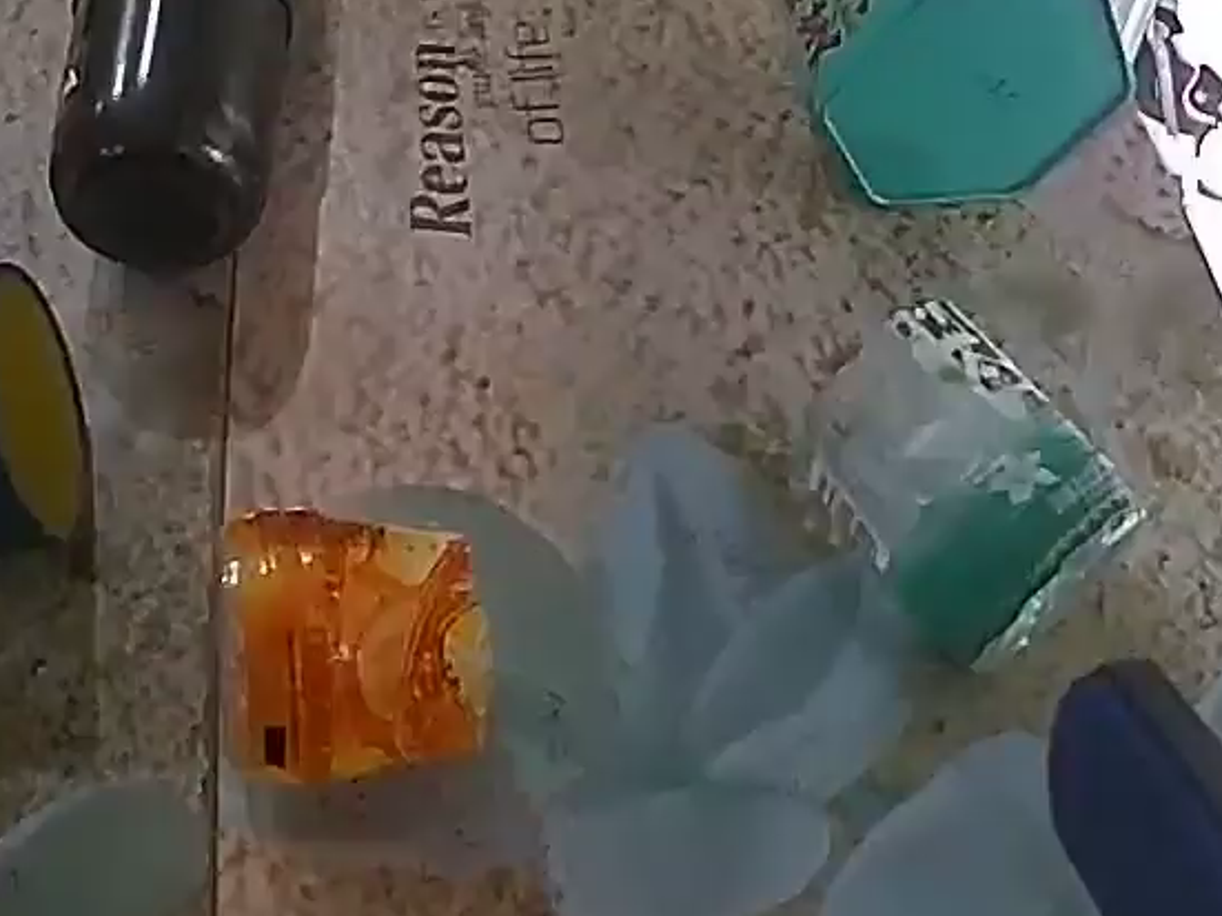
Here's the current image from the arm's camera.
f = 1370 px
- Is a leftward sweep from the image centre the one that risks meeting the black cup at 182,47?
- Yes
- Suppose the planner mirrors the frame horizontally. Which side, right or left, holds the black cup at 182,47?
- Right
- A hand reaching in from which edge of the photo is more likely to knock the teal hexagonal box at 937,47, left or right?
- Right
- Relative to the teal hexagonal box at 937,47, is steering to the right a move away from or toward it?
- Toward
